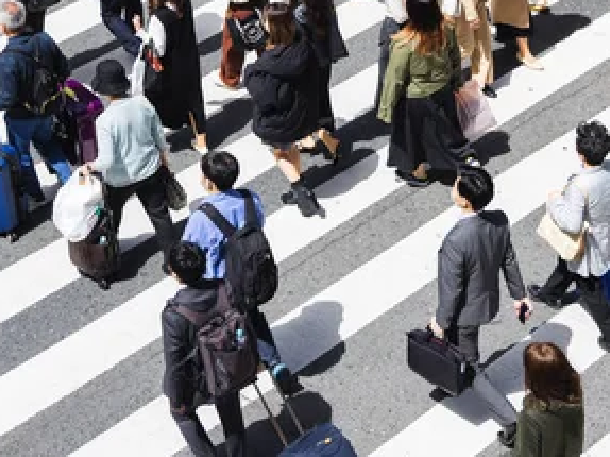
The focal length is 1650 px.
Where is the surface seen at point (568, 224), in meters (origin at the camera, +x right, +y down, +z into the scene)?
(1.57, -0.03, 9.88)

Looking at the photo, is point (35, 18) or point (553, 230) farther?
point (35, 18)

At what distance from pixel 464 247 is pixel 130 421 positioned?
2.46 meters

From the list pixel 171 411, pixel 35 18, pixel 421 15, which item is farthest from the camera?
pixel 35 18

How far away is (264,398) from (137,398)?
835 mm

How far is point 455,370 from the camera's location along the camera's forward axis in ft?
31.6

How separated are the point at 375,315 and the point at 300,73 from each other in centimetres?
179

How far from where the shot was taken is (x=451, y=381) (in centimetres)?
969

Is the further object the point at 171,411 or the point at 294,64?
the point at 294,64

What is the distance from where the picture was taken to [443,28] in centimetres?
1147

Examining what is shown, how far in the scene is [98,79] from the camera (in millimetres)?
10663

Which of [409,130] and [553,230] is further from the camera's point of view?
[409,130]

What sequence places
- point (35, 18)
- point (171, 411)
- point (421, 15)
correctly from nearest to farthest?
point (171, 411) < point (421, 15) < point (35, 18)

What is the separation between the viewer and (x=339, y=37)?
12.3 metres

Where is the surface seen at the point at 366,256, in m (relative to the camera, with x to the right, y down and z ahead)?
(0.43, 0.19, 11.62)

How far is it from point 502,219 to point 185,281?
1922mm

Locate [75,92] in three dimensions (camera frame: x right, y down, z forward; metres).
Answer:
(-1.68, -1.00, 12.04)

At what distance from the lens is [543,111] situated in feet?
42.7

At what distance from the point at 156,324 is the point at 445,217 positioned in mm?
2280

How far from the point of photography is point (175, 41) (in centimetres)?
1199

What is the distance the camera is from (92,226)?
11.0 meters

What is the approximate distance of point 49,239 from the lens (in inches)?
473

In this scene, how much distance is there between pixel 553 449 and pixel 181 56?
503cm
